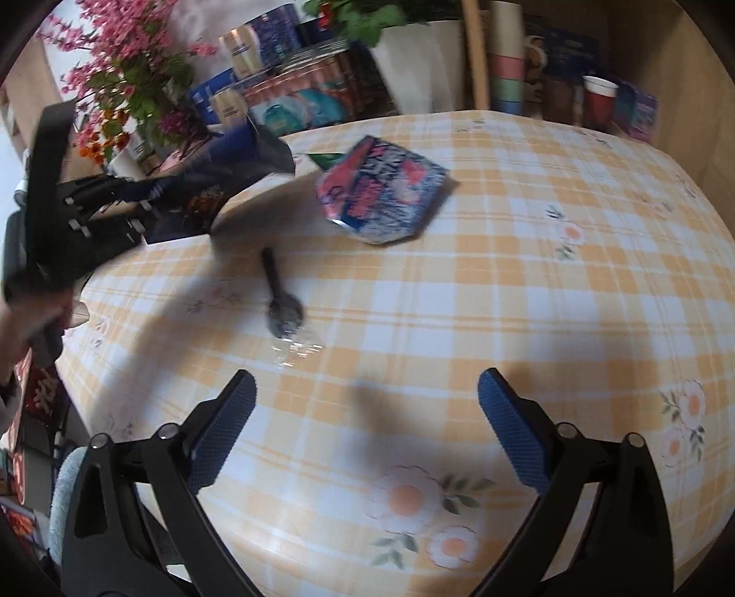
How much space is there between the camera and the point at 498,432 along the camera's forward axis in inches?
3.48

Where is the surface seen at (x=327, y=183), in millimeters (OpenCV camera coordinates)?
(-32, -92, 212)

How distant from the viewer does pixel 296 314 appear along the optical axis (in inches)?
7.98

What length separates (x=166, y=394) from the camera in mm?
186

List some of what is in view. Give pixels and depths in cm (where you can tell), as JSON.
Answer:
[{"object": "blue bag", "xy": [239, 152]}, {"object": "red cup", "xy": [598, 101]}, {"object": "white planter", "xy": [418, 65], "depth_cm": 33.0}]

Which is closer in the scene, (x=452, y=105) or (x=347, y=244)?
(x=347, y=244)

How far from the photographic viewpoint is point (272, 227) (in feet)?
0.909

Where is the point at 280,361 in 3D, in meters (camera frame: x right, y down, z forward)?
(-0.059, 0.043, 0.183)

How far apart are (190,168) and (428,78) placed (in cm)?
39.0

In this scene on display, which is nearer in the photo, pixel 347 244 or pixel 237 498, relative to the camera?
pixel 237 498

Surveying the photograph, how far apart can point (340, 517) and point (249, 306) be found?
0.171 metres

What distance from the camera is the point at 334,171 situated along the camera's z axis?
8.52 inches

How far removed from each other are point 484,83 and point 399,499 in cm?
50.2

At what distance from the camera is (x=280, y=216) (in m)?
0.286

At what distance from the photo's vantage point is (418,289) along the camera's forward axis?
7.55 inches

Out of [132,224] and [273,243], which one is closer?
[132,224]

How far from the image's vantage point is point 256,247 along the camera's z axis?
26.3 centimetres

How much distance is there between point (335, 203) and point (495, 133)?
26.9cm
